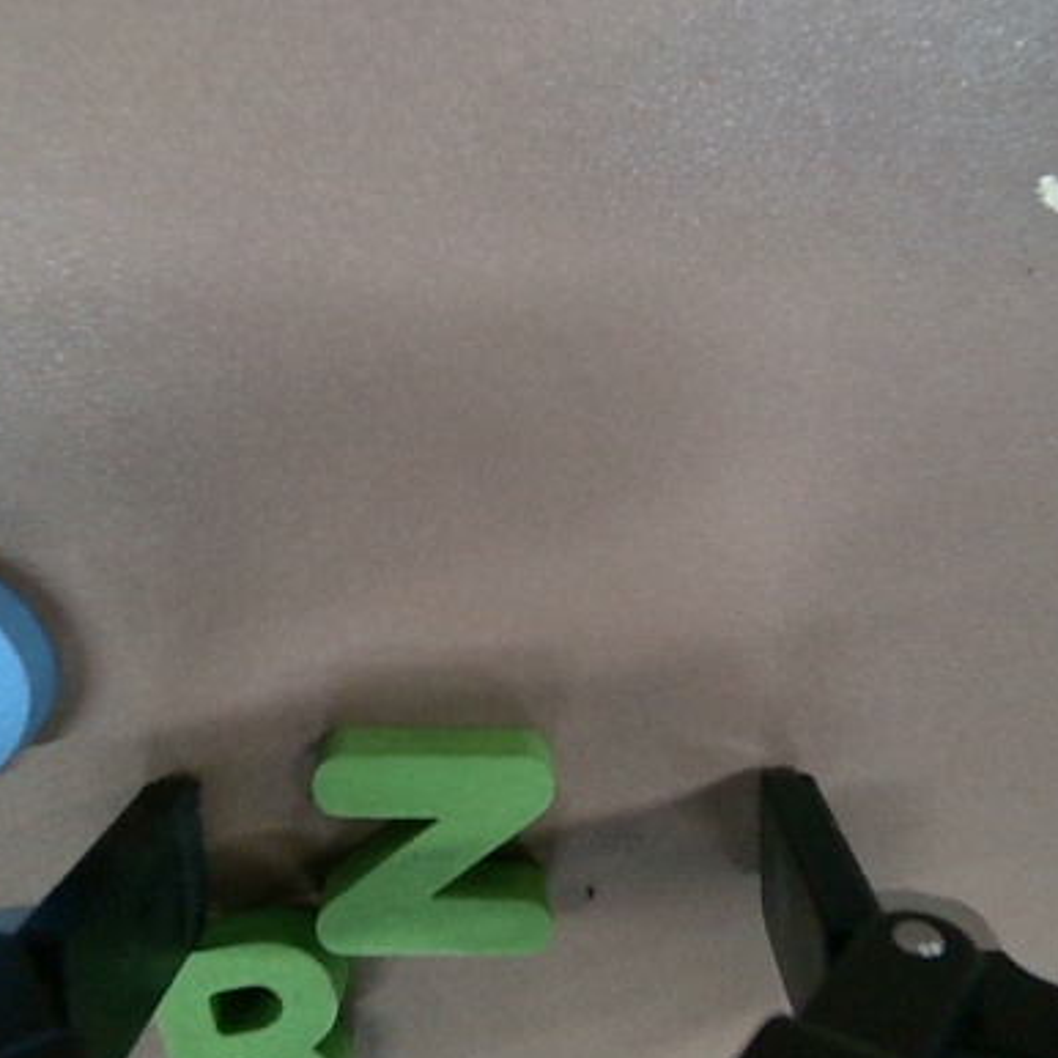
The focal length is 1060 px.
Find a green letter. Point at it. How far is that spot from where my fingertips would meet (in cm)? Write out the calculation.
Where the fingertips would meet: pixel (481, 804), depth ~ 16.4 cm
Green letter: pixel (420, 892), depth ~ 14.1 cm
Ahead = object depth - fingertip depth = 14.1 - 16.4 = -2.3 cm
Right of the fingertips ~ -0.7 cm
Down from the fingertips ~ 0.4 cm
Straight-line distance = sqrt(ahead**2 + right**2 + down**2) = sqrt((-2.3)**2 + (-0.7)**2 + 0.4**2) = 2.4 cm
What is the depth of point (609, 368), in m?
0.138
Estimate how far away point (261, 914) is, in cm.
14.7
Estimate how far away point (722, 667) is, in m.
0.145
